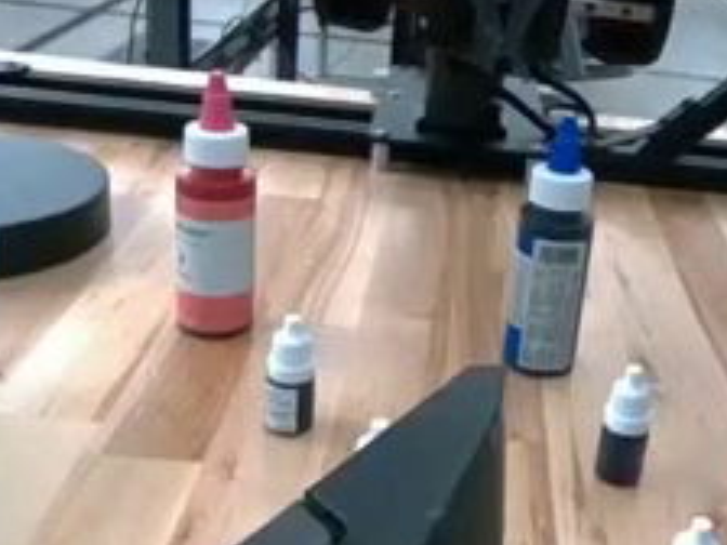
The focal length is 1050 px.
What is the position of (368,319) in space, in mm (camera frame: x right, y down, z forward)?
(5, 23, 529)

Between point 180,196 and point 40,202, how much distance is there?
4.93 inches

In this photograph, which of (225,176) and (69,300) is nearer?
(225,176)

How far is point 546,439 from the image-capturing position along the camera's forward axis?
0.433 metres

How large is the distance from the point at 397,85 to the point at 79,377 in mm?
428

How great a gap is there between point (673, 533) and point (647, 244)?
29.8 centimetres

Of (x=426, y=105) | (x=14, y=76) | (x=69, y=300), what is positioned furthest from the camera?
(x=14, y=76)

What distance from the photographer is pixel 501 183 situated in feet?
2.398

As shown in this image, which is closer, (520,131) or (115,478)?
(115,478)

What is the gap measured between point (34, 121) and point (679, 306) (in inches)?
18.82

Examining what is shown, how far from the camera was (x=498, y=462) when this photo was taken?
9.3 cm

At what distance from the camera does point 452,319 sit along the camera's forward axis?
1.749 ft

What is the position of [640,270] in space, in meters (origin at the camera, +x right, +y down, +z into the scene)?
(0.164, -0.001, 0.604)

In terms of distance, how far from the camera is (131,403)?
0.451 metres

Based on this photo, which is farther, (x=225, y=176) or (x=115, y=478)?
(x=225, y=176)

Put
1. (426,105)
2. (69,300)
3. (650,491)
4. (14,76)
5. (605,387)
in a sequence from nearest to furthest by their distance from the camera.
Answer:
(650,491) < (605,387) < (69,300) < (426,105) < (14,76)

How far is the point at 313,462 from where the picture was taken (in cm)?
41.7

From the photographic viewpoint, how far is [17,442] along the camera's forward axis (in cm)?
42.4

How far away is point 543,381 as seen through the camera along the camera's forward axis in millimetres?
478

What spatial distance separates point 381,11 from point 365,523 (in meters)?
0.509

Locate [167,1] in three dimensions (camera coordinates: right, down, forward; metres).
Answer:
(-0.335, -0.480, 1.936)

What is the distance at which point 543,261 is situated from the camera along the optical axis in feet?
1.518

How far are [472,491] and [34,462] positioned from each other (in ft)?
1.178
